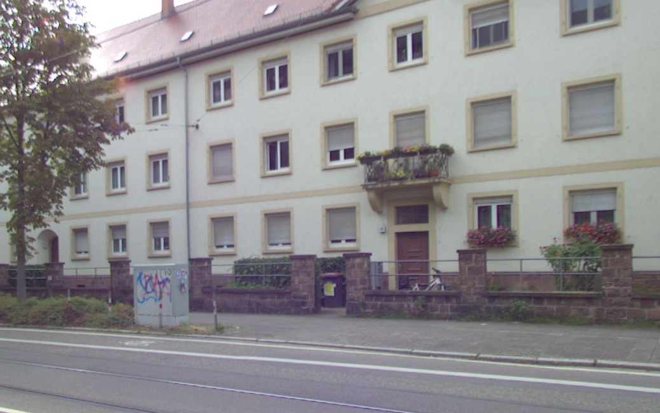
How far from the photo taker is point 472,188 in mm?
21621

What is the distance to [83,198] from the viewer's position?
3030 cm

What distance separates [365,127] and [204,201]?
772 cm

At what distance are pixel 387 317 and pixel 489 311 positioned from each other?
93.8 inches

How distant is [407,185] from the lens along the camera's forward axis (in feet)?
73.2

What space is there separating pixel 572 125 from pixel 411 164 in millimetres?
4845

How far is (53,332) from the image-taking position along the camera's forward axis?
1430cm

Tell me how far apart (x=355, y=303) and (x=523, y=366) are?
7.51 metres

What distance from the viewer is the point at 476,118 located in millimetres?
21898

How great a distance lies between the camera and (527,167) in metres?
20.9

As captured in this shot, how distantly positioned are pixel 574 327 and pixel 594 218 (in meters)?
7.39

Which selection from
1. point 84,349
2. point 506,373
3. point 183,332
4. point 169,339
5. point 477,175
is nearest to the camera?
point 506,373

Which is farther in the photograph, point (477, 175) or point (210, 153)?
point (210, 153)

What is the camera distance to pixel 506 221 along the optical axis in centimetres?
2574

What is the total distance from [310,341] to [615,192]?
11601 mm

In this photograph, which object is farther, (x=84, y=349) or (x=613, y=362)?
(x=84, y=349)

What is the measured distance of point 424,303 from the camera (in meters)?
15.8

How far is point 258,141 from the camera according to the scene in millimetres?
25551

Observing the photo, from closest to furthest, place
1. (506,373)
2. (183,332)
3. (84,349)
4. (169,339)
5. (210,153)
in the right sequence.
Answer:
1. (506,373)
2. (84,349)
3. (169,339)
4. (183,332)
5. (210,153)

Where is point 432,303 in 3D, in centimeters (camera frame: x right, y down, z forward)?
(239, 228, 1571)

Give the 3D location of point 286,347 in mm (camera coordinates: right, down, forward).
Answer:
(-781, 2491, 11484)

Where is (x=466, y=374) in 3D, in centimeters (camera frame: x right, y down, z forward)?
(171, 209, 840)

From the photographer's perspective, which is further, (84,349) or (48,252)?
(48,252)
